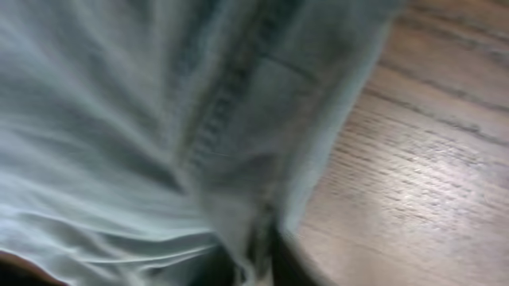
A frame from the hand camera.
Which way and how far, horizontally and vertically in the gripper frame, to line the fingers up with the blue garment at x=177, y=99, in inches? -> 1.1 in to the left, then 1.8 in up
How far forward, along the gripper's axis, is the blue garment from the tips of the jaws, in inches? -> 0.7 in
